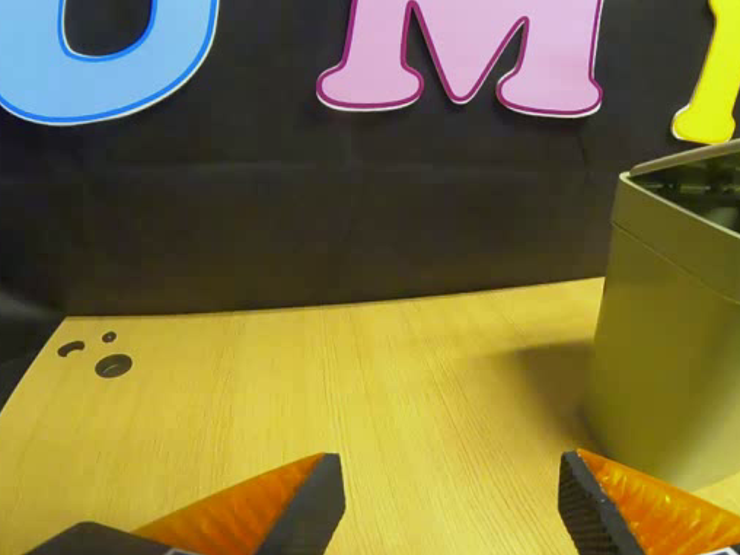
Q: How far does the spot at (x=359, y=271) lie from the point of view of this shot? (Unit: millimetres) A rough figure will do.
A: 602 mm
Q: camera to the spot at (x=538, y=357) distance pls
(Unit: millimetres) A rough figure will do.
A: 522 mm
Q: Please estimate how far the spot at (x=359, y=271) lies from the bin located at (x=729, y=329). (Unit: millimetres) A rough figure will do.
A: 447 mm
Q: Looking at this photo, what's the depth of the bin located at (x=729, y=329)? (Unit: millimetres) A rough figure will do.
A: 223 mm
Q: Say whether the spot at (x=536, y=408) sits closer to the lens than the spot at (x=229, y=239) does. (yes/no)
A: yes
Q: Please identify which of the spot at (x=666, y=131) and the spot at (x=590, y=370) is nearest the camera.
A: the spot at (x=590, y=370)
